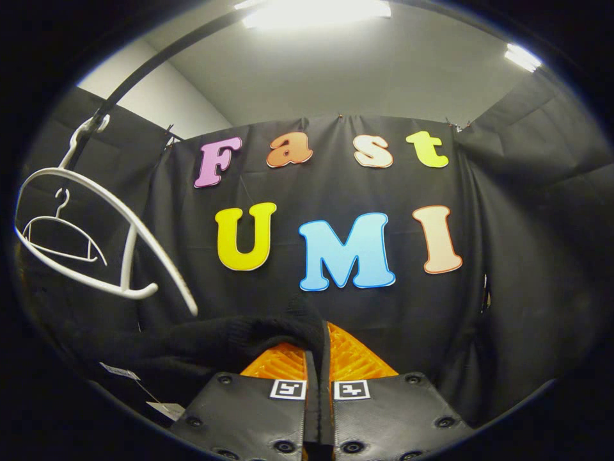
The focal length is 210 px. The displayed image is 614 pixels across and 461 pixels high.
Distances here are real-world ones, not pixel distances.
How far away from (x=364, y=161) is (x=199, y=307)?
105.1 cm

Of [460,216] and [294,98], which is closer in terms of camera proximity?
[460,216]

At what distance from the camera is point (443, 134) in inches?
32.64

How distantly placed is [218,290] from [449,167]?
1.223 metres

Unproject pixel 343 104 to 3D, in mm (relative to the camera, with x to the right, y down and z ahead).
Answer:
(442, -1858, 2160)

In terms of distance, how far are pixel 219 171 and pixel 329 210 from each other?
0.643m

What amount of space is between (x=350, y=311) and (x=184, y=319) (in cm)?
72.9

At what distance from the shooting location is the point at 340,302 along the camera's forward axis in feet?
2.273

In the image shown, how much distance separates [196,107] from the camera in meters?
1.818

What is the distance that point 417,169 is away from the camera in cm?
78.5

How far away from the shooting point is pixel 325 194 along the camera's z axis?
0.839m

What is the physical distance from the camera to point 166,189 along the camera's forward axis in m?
0.953

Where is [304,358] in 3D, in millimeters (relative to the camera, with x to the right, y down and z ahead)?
(-2, 76, 88)

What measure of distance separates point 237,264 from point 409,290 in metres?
0.685

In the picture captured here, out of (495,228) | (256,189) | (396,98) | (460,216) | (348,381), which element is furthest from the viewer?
(396,98)

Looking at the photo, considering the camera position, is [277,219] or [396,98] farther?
[396,98]

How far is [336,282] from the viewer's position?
0.720m

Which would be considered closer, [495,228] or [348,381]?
[348,381]

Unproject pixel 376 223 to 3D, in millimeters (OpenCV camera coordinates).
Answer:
(264, -30, 751)

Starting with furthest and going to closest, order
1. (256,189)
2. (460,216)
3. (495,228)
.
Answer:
1. (256,189)
2. (460,216)
3. (495,228)

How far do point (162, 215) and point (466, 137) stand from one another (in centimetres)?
165.9

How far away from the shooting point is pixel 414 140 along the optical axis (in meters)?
0.841

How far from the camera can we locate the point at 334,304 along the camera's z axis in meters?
0.695
